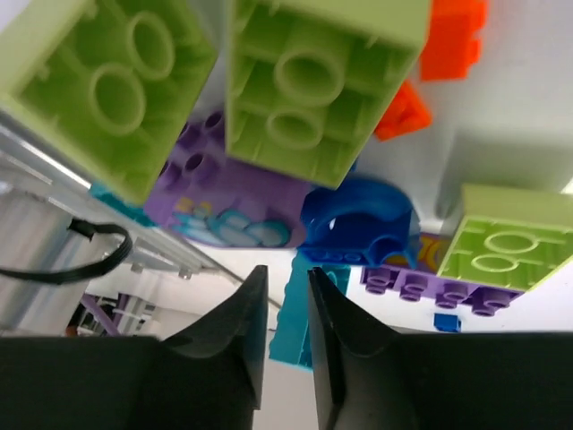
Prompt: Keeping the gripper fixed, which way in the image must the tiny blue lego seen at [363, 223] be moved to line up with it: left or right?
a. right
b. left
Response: b

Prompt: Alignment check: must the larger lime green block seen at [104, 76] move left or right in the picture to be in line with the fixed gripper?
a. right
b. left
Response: a

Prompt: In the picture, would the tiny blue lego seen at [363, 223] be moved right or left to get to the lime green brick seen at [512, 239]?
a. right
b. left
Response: a

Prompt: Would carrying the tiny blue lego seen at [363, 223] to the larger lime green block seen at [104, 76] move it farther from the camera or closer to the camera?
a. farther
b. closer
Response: b

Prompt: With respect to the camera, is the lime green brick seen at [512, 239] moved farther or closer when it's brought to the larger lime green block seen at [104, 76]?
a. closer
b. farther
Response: a

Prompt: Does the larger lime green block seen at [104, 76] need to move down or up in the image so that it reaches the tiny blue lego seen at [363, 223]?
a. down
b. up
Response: a

